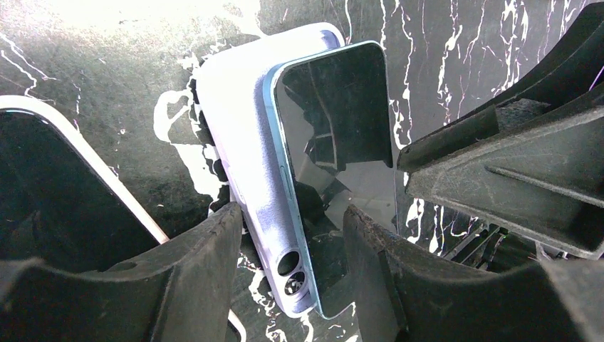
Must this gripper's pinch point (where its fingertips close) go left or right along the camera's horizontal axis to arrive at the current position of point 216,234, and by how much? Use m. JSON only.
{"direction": "left", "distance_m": 0.024}

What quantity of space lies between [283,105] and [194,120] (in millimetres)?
37

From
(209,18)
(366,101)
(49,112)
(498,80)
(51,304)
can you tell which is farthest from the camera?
(498,80)

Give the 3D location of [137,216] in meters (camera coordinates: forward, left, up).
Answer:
(0.115, 0.060, -0.016)

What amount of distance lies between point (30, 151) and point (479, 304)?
0.389 feet

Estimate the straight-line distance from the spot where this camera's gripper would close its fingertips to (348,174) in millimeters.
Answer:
36

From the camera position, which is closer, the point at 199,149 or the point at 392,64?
the point at 199,149

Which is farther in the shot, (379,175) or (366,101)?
(379,175)

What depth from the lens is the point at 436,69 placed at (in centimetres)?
21.4

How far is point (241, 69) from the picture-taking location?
0.417 feet

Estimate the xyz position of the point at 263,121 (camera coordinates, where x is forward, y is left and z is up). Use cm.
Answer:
(13.8, 1.5, 2.4)

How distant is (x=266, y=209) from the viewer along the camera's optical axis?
15.2cm

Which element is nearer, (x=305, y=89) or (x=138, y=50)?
(x=138, y=50)

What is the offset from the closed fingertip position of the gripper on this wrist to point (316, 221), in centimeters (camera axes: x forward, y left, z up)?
(0.7, -1.3, -0.6)

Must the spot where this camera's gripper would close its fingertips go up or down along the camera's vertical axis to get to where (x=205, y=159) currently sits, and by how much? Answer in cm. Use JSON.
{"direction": "up", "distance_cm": 2.4}

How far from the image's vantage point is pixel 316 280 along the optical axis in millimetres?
167

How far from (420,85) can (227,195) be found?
0.150m

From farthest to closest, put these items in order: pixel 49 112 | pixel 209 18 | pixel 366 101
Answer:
pixel 366 101, pixel 209 18, pixel 49 112

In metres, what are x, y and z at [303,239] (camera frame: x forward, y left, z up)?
(0.156, -0.003, -0.033)

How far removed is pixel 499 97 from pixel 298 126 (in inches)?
4.47

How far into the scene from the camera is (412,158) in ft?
0.557

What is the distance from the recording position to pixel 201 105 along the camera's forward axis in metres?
0.124

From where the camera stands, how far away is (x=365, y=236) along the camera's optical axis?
0.104m

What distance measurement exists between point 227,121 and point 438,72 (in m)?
0.163

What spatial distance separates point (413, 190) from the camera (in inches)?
5.79

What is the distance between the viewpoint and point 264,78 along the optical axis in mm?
127
